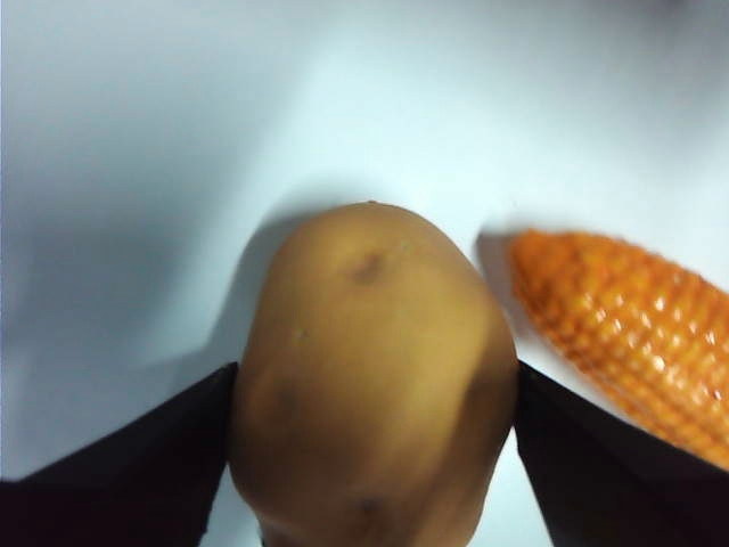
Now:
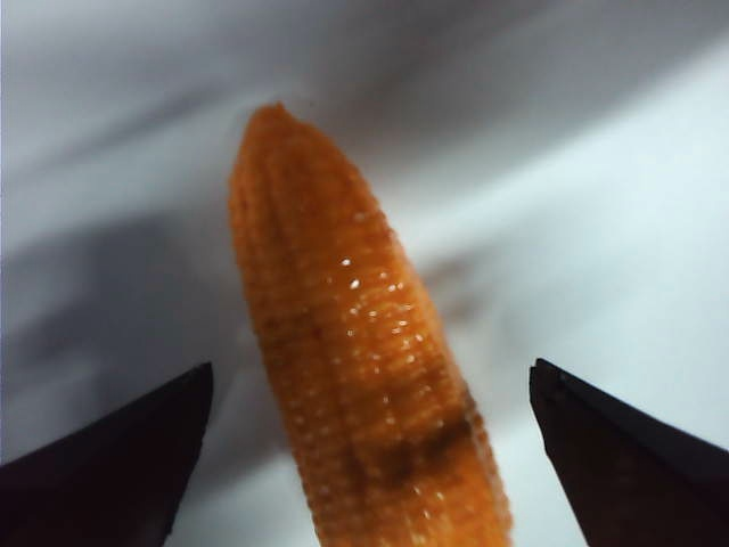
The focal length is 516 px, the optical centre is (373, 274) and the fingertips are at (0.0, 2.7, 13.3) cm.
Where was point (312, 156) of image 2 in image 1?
[608, 262]
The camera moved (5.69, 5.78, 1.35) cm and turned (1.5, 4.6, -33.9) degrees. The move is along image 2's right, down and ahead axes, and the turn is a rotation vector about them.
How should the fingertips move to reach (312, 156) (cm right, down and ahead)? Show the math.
Same point in image 1: (608, 262)
Lens distortion: small
Without the rotation = (608, 262) rotated by (-1.5, -4.6, 33.9) degrees = (527, 393)
Shift in y = 393 - 156 = 237 px
Pixels from centre = 393 - 274 = 119 px
Depth = (focal length * move down - pixels from centre * move ahead) / shift = (516 * 5.78 - 119 * 1.35) / 237 = (2982.48 - 160.65) / 237 = 2821.83 / 237 = 11.9 cm
Right of the camera = (x - centre x) * depth / focal length = (312 - 373) * 11.9 / 516 = -1.4 cm
Down from the camera = (y - centre y) * depth / focal length = (156 - 274) * 11.9 / 516 = -2.7 cm
From the fingertips = (right, down, depth) - fingertips = (-1.4, -2.7, 11.9) - (0.0, 2.7, 13.3) = (-1.4, -5.4, -1.4) cm
If I closed now, would that point be between the fingertips? no
